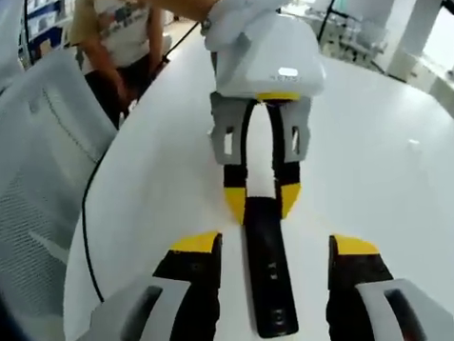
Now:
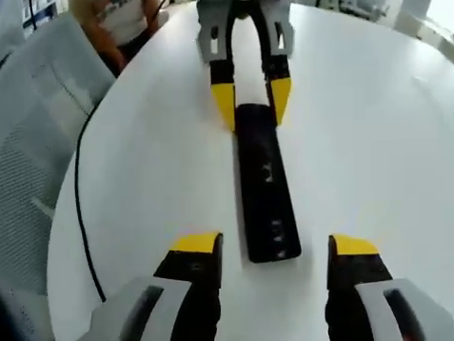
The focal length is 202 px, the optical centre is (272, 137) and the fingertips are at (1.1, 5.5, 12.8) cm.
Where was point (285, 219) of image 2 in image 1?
[287, 308]
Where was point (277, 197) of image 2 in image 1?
[281, 291]
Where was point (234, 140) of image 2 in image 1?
[242, 230]
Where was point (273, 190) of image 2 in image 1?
[278, 284]
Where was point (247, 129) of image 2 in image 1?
[256, 228]
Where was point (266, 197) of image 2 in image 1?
[271, 289]
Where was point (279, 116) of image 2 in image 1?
[284, 213]
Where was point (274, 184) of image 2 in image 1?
[279, 280]
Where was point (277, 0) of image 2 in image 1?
[297, 102]
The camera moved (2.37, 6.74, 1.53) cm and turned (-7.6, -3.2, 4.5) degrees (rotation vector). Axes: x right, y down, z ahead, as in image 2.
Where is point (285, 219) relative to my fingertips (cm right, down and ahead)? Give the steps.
In image 1: (287, 308)
Lens distortion: too large to triangulate
Depth: about 13.4 cm
Right of the camera: about 0.9 cm
Down from the camera: about 5.8 cm
Offset = (right, down, depth) - fingertips = (0.9, 5.8, 13.4) - (1.1, 5.5, 12.8) = (-0.2, 0.3, 0.6) cm
If I closed now, would that point be between the fingertips? maybe
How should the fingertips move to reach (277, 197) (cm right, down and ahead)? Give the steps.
In image 1: (281, 291)
Lens distortion: too large to triangulate
Depth: about 14.5 cm
Right of the camera: about 0.3 cm
Down from the camera: about 4.5 cm
Offset = (right, down, depth) - fingertips = (0.3, 4.5, 14.5) - (1.1, 5.5, 12.8) = (-0.8, -1.0, 1.7) cm
If I closed now, would that point be between the fingertips? no
